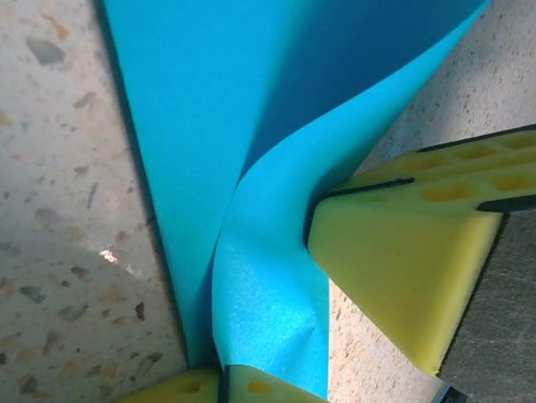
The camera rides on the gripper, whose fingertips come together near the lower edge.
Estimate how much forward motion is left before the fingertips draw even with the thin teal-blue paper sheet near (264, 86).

~0.010m.

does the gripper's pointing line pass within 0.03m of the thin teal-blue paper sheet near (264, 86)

No.

